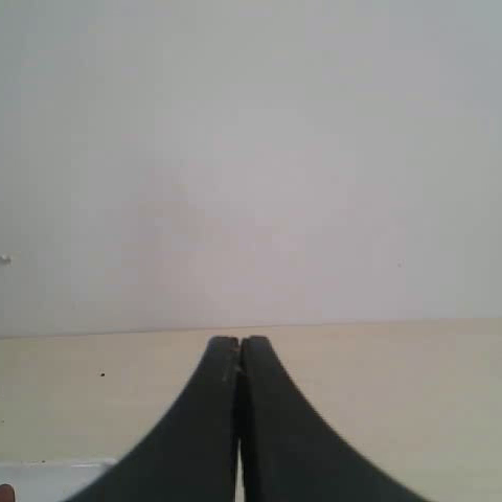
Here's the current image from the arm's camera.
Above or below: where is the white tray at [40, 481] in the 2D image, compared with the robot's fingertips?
Below
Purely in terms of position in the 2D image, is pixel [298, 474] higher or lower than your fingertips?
Lower
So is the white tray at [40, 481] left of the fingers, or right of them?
Left
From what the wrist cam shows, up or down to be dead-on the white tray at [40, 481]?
Down
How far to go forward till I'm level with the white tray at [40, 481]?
0.257 m
